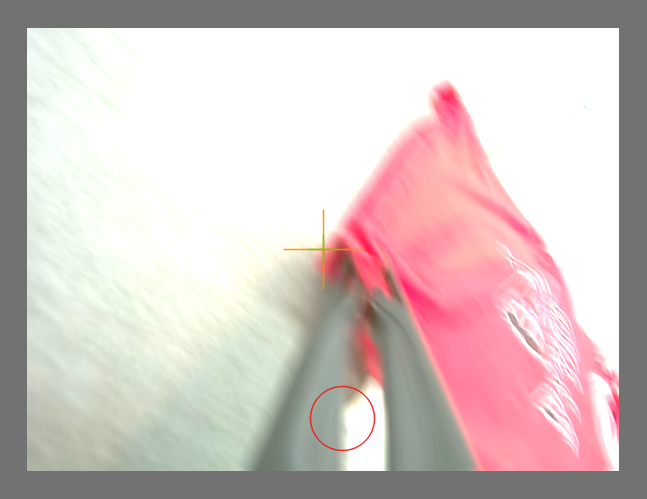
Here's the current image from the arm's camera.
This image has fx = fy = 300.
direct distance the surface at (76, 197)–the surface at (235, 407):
7 cm.
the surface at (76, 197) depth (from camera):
8 cm.
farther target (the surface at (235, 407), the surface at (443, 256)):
The surface at (443, 256).
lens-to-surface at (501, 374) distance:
17 cm.
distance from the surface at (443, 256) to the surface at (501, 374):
8 cm.
